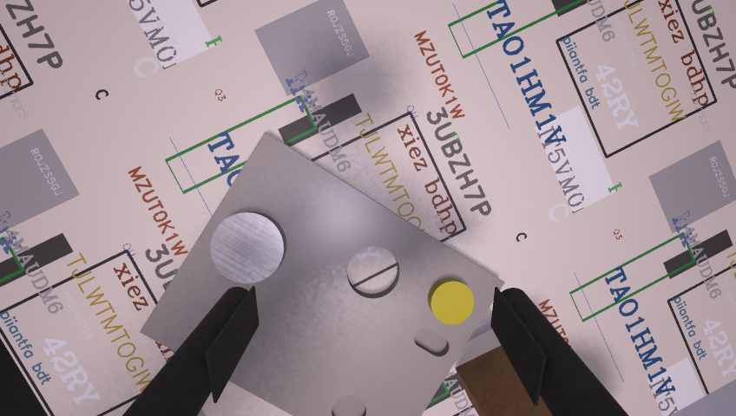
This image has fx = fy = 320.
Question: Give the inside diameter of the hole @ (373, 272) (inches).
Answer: 1.3

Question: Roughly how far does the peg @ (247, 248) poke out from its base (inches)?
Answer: 0.4

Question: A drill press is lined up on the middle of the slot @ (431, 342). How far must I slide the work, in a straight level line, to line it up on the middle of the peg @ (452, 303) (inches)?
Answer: 1.1

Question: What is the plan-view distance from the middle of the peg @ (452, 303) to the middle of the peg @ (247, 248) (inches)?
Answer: 4.8

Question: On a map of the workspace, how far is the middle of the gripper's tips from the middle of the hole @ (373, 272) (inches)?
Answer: 0.3

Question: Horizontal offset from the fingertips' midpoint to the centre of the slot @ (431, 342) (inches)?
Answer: 2.5

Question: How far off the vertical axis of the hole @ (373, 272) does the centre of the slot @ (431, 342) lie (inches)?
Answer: 2.2

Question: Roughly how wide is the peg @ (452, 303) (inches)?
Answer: 1.0

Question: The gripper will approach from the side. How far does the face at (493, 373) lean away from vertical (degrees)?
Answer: 0

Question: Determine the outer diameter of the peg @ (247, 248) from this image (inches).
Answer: 1.6

